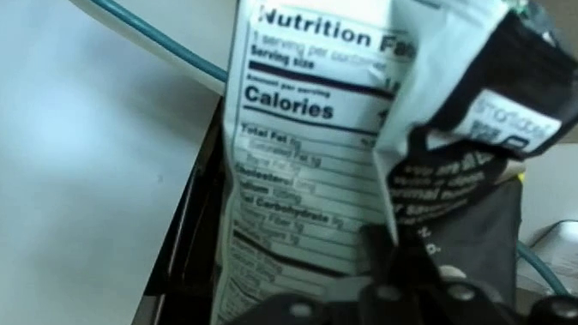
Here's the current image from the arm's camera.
Query: depth from camera for the spot at pixel (155,261)
Measure in meters. Roughly is fine. Return JSON.
Result: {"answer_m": 1.07}
Query: Is the spot at pixel (241,167) more remote from the camera than the spot at pixel (139,21)? Return JSON.
Result: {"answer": false}
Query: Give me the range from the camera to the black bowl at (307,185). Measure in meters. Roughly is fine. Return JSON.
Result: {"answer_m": null}
Query: At which pixel can you see the packet, and how far away, in meters? Return JSON.
Result: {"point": [310, 138], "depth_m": 0.15}
